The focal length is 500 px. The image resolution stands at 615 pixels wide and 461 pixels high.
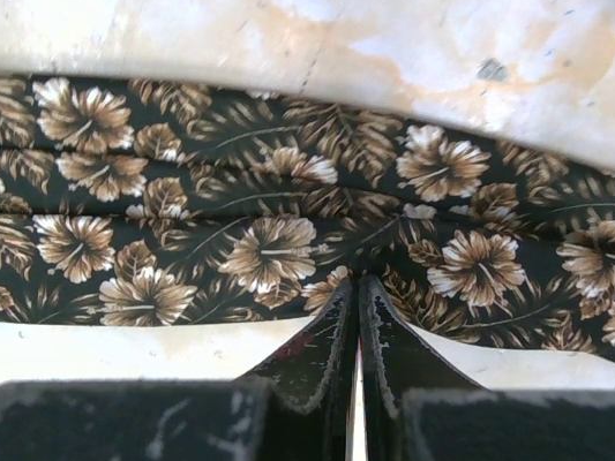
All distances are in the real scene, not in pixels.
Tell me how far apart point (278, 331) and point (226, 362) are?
23 mm

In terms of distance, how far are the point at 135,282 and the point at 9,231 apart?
0.039 m

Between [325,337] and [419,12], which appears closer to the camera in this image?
[325,337]

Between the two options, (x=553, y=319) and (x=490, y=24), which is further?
(x=553, y=319)

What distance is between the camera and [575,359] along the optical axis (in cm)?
16.3

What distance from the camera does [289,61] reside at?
0.136 metres

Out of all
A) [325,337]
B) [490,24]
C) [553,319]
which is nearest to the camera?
[325,337]

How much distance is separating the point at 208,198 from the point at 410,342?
0.262 ft

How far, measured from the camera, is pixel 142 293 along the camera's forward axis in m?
0.160

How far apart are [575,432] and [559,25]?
0.415ft

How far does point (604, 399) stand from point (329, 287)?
123 mm

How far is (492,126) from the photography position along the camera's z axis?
0.136 m

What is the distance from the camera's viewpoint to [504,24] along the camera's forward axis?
126mm

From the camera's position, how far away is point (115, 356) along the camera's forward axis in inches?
7.17

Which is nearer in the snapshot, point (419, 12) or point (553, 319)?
point (419, 12)

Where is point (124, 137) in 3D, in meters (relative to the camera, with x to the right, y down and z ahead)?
(-0.050, -0.026, 0.146)

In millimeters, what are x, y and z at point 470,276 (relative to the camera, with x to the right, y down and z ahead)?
(49, 14, 145)

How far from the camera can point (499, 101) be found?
134 millimetres

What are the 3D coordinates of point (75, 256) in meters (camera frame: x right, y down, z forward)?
(-0.068, 0.008, 0.158)

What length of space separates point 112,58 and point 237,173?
0.045 meters

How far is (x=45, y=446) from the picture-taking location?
33 mm

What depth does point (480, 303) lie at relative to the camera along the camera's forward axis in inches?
5.84

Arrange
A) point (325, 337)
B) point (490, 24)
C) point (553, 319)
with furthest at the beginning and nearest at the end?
point (553, 319) > point (490, 24) > point (325, 337)
